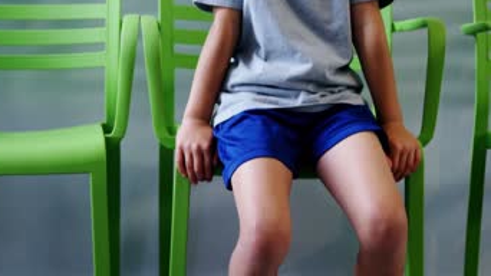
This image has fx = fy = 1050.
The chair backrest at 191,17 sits 2.3 meters from the camera.
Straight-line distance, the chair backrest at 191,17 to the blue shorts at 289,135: 0.6 meters.
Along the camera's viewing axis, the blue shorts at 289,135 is 1.8 meters out.
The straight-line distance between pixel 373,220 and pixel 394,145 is 0.2 meters.
